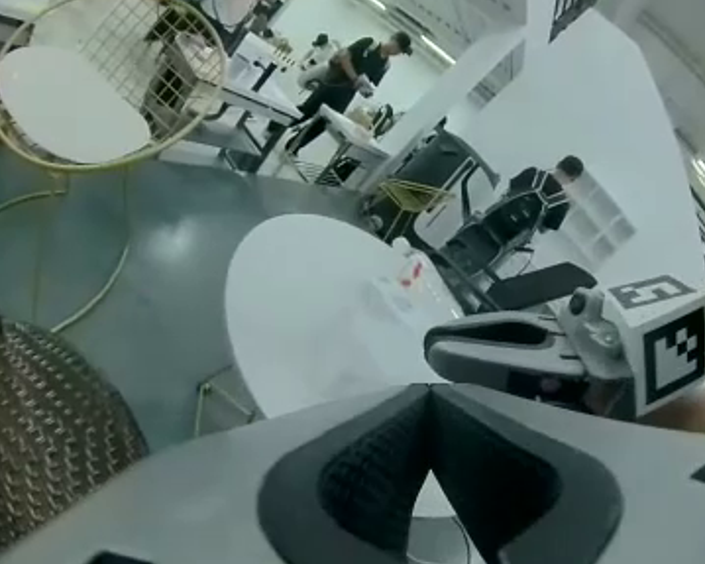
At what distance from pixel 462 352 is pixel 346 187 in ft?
9.354

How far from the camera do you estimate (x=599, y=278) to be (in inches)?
102.98

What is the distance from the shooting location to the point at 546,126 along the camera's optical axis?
2572mm

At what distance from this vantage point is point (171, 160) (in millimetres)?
1437

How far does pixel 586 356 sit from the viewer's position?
0.490ft

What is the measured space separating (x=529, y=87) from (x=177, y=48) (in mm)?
3441

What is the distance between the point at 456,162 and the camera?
2.078m

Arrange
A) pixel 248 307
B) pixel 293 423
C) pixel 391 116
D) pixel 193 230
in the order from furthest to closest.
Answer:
1. pixel 391 116
2. pixel 193 230
3. pixel 248 307
4. pixel 293 423

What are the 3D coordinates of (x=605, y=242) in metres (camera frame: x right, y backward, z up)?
(2.755, -2.498, 0.370)

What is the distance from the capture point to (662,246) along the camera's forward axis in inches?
86.48

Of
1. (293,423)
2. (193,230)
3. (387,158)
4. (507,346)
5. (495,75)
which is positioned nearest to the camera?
(293,423)

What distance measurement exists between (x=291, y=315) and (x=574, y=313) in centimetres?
27.7

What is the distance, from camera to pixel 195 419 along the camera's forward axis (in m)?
0.780

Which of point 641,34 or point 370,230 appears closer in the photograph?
point 370,230

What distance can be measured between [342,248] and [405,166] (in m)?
2.014

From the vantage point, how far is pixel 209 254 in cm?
119.1

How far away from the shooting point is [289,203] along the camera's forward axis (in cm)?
187.6

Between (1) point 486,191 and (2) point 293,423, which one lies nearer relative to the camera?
(2) point 293,423

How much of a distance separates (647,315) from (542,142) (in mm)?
3536

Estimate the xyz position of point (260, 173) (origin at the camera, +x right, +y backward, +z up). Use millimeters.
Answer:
(-675, -2045, 745)

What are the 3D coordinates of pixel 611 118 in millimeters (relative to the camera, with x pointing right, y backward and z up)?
(2808, -2176, 1788)

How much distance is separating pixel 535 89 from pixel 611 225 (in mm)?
1837

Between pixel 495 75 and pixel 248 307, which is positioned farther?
pixel 495 75
